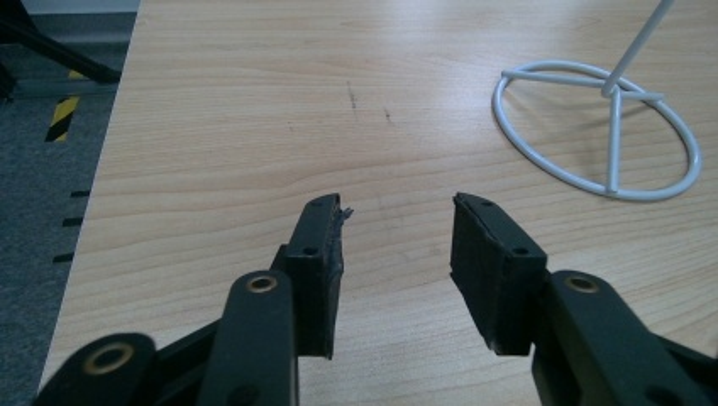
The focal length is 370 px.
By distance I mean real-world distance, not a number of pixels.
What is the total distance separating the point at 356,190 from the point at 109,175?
134 mm

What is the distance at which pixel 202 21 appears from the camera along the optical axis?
29.4cm

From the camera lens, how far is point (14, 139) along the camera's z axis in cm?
102.9

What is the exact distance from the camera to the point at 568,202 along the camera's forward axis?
21.1 centimetres

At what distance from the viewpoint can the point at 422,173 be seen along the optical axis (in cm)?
21.6

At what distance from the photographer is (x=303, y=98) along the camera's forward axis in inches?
9.73

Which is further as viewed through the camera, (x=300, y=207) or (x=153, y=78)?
(x=153, y=78)

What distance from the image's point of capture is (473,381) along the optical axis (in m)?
0.149

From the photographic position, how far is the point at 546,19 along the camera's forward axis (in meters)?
0.345

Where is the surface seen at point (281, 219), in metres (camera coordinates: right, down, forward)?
(-0.040, 0.008, 0.189)

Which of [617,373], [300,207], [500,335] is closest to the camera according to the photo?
[617,373]

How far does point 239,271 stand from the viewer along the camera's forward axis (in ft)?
0.559

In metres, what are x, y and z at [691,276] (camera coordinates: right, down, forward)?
(0.171, 0.038, 0.188)

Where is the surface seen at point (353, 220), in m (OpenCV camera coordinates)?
(-0.003, 0.009, 0.192)

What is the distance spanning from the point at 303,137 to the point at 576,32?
0.282m

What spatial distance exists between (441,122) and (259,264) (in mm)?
148

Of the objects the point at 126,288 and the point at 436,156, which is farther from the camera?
the point at 436,156

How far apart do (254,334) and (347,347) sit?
0.105 metres

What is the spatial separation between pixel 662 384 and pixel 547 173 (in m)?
0.197

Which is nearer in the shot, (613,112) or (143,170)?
(143,170)

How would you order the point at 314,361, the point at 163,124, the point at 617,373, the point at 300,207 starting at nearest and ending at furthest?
the point at 617,373 → the point at 314,361 → the point at 300,207 → the point at 163,124

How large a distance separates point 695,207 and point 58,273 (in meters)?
1.068

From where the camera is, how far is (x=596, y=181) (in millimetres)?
223
